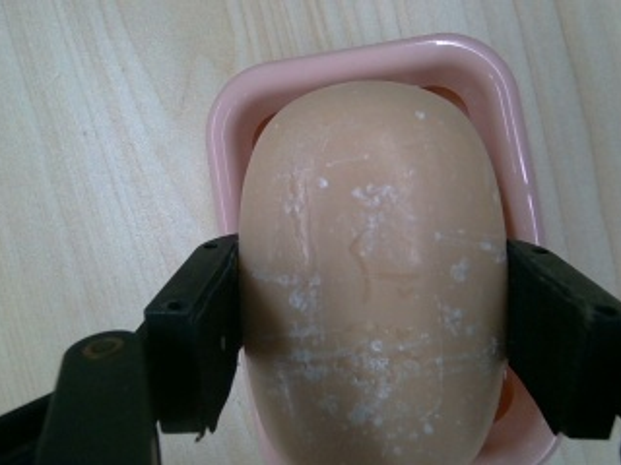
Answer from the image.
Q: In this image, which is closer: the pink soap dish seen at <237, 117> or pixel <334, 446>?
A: pixel <334, 446>
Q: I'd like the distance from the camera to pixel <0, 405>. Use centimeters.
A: approximately 15.2 centimeters
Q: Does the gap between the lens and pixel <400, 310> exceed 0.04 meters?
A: yes
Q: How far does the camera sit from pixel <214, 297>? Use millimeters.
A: approximately 73 millimeters
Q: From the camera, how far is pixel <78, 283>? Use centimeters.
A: approximately 15.0 centimeters
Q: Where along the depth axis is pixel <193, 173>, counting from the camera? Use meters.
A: approximately 0.148 meters
